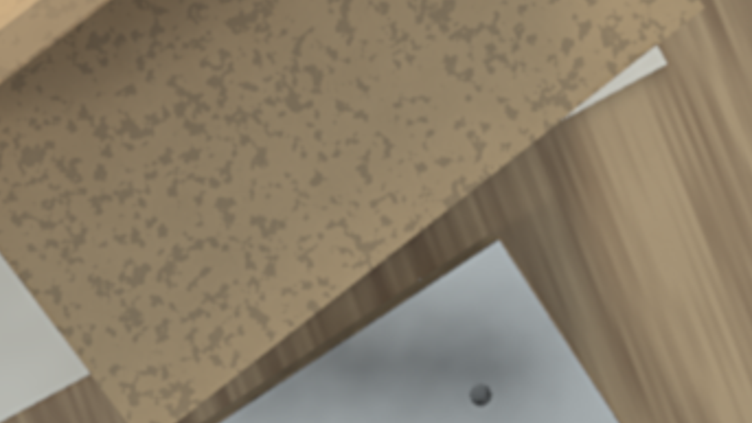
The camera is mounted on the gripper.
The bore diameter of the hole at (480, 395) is 0.4 centimeters.
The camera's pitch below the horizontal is 86 degrees.
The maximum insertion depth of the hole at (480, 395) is 0.6 centimeters.
